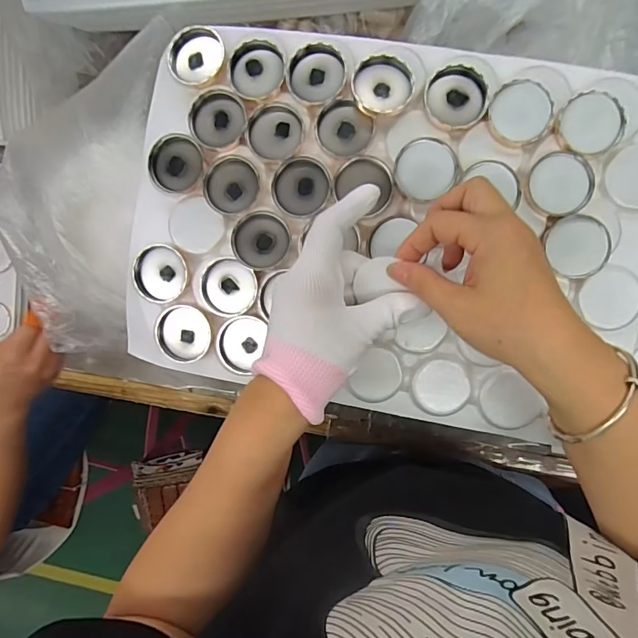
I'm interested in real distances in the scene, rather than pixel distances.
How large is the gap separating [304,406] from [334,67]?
27.0 cm

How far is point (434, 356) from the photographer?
368mm

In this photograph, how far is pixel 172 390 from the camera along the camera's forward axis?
2.136ft

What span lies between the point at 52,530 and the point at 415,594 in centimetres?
97.4

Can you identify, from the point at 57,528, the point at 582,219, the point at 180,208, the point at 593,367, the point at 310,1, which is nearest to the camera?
the point at 593,367

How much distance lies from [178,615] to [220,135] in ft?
1.154

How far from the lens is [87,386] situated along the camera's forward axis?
0.669 meters

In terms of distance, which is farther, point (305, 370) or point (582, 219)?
point (582, 219)

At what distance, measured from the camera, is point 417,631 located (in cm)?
19.4

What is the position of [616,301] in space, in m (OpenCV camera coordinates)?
(0.234, -0.013, 0.347)

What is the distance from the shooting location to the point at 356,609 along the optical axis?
20.3cm

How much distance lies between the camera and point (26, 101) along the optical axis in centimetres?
58.3

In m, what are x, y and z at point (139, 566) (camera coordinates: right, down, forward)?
(-0.123, 0.169, 0.302)

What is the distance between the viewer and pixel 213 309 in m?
0.373

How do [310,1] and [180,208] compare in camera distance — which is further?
[310,1]

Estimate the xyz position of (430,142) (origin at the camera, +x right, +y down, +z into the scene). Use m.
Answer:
(0.086, -0.136, 0.342)

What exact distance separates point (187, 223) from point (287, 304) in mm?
158

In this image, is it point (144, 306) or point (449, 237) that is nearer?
point (449, 237)

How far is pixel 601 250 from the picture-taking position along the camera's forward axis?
1.104 feet

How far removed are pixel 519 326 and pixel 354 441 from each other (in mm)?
428

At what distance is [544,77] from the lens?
0.341 metres

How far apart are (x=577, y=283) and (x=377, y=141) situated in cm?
19.5

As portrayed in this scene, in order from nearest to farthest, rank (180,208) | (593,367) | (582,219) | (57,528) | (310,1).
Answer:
(593,367), (582,219), (180,208), (310,1), (57,528)
